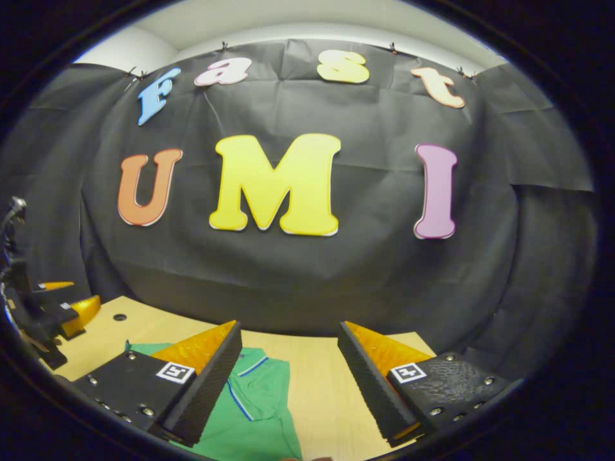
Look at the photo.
How far off is the spot at [198, 359] from whoever took this picture? 0.076 m
Measure how far the spot at [434, 131] and the spot at [149, 216] are from each other. 1.026 m
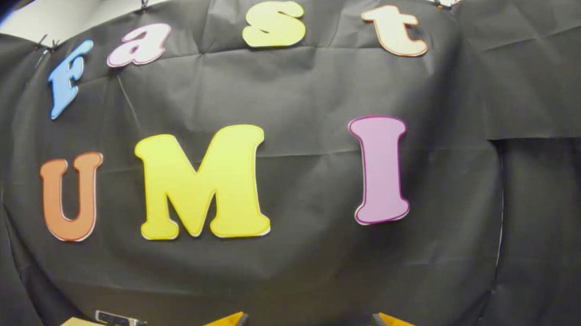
How far off is the spot at [140, 229] from whoever took this picture? 0.600 m
Measure how far the spot at [452, 40] and the spot at [419, 261] are from each other. 0.934 m
